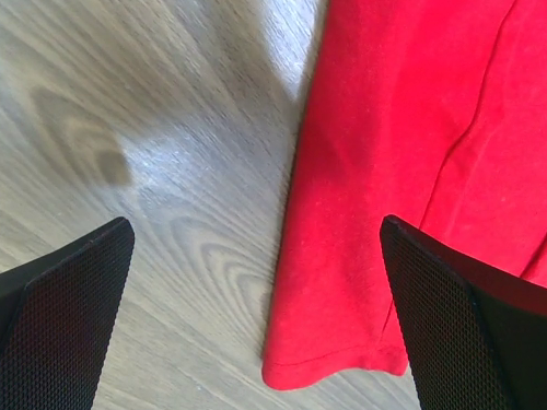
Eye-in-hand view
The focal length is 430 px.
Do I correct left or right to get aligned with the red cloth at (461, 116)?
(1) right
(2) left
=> (1) right
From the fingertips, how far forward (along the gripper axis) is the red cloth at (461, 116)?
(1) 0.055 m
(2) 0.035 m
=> (1) 0.055 m
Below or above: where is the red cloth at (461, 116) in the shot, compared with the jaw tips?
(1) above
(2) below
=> (1) above
